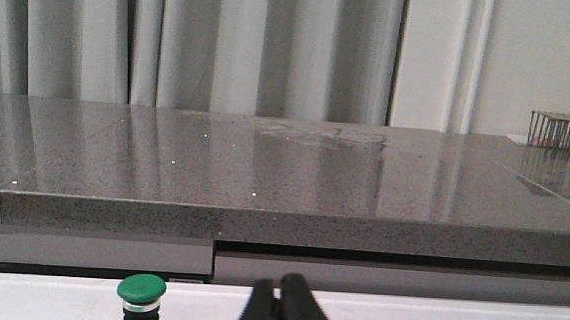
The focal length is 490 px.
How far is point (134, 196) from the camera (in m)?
0.54
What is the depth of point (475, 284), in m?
0.58
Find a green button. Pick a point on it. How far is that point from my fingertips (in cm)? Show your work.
Where the fingertips would meet: at (286, 314), depth: about 11.7 cm
Green button: at (139, 288), depth: about 39.6 cm
Ahead = object depth - fingertip depth = 39.6 - 11.7 = 27.9 cm
Right of the fingertips: about -11.1 cm
Down from the fingertips: about 5.5 cm
Distance = sqrt(ahead^2 + right^2 + down^2) = sqrt(27.9^2 + (-11.1)^2 + 5.5^2) = 30.5 cm
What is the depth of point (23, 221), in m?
0.53
